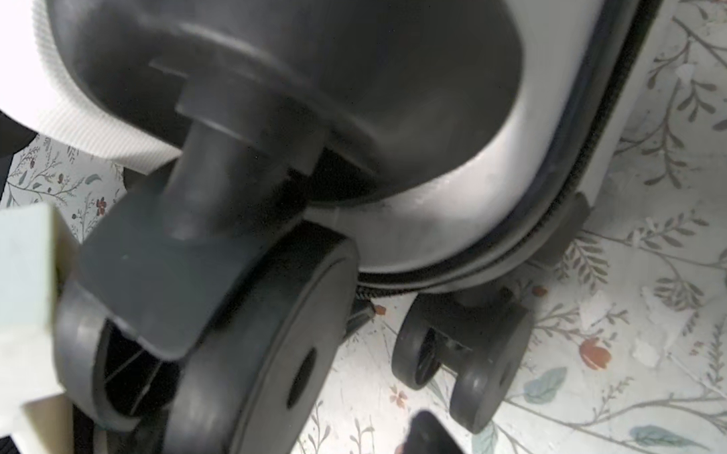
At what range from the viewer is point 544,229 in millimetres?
120

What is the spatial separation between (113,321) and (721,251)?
23.9cm

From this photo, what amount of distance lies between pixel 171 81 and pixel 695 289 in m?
0.231

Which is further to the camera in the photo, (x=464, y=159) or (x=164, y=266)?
(x=464, y=159)

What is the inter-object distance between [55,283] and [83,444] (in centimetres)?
7.5

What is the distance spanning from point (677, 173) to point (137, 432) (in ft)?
0.783

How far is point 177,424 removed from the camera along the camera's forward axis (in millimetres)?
70

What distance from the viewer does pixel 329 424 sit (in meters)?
0.288

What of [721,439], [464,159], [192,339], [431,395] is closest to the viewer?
[192,339]

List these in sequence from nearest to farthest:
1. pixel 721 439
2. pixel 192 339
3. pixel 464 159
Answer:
pixel 192 339, pixel 464 159, pixel 721 439

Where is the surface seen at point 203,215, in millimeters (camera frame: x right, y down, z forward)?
(-26, -2, 69)

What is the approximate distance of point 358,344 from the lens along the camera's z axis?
0.286 m

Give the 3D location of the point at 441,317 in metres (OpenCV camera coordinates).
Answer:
(0.031, 0.035, 0.205)

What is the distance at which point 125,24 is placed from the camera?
65mm

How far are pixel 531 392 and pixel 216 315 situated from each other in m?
0.210

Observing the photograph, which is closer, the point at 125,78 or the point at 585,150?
the point at 125,78

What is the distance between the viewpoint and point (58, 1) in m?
0.069

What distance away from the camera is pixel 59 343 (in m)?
0.071

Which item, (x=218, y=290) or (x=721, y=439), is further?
(x=721, y=439)

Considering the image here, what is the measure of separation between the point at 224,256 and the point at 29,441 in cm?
7.6

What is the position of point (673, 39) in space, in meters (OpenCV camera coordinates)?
(0.143, -0.084, 0.231)

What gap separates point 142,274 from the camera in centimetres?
6.7

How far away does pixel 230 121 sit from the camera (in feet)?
0.214
